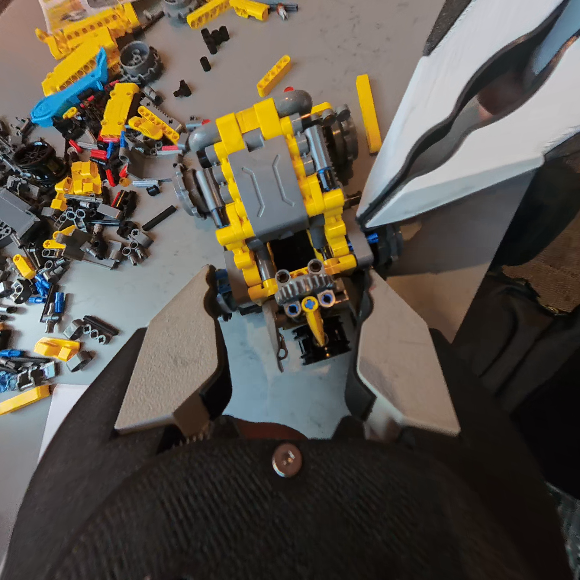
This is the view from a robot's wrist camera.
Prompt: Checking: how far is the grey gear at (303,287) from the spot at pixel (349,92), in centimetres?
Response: 19.8 cm.

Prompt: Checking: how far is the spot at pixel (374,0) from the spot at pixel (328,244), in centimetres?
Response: 26.6 cm.

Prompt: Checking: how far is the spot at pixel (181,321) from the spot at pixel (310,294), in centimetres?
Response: 5.5 cm.

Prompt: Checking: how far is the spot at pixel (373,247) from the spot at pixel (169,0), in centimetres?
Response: 32.4 cm.

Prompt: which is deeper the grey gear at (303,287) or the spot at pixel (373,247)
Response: The spot at pixel (373,247).

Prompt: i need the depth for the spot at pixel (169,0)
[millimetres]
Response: 238 mm.

